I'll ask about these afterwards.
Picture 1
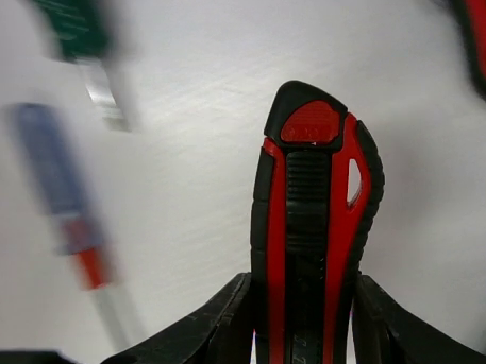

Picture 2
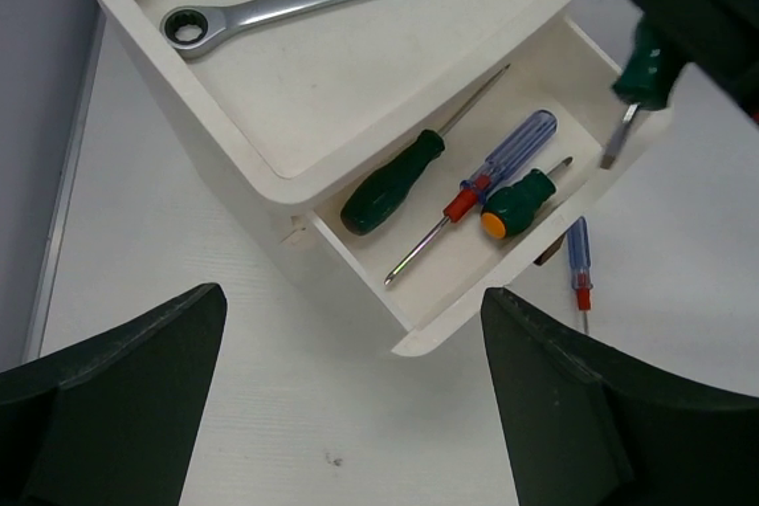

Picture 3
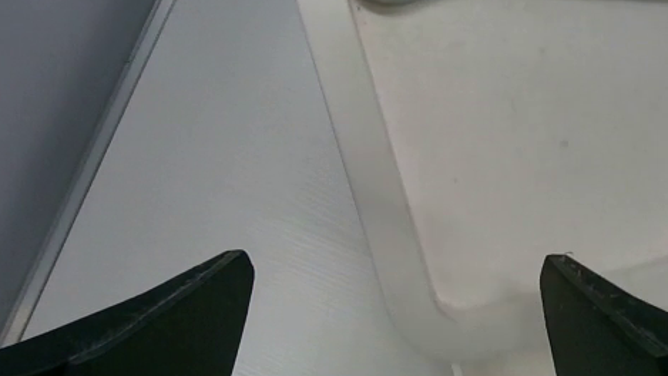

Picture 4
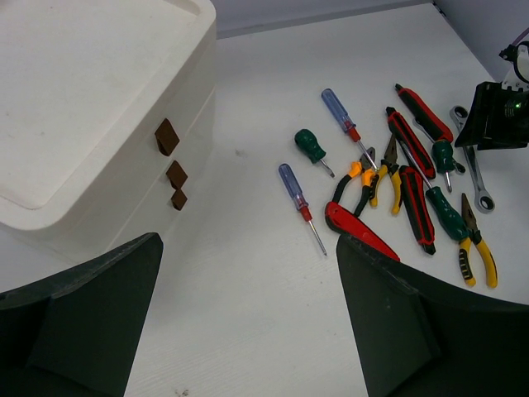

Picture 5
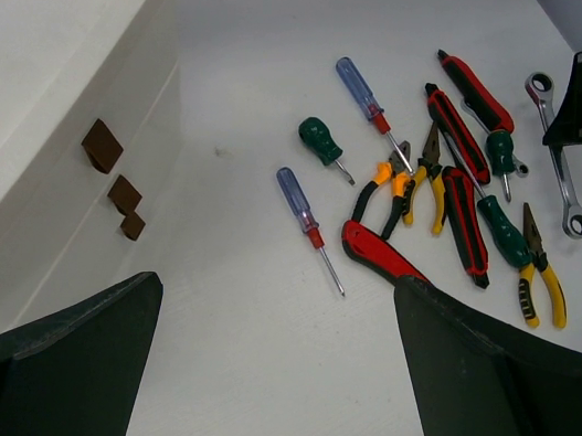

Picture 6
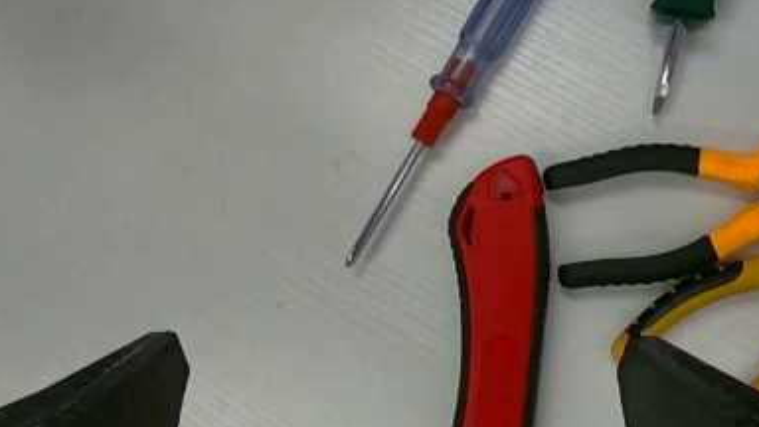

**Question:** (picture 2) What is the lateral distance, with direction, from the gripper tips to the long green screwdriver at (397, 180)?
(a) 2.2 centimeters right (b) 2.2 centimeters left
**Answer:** (a)

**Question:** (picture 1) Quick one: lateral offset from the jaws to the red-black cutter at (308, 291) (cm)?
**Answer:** 0.2 centimeters right

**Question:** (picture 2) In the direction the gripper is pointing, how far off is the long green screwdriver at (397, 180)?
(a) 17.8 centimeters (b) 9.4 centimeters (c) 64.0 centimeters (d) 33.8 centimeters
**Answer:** (a)

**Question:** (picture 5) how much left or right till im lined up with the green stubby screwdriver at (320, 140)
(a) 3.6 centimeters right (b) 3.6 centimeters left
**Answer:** (a)

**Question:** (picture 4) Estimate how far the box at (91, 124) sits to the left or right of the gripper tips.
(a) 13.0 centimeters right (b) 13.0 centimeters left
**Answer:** (b)

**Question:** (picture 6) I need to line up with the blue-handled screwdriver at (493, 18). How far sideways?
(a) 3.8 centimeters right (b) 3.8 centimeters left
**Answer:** (a)

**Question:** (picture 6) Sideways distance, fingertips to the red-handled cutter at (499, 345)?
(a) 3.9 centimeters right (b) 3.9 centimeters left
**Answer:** (a)

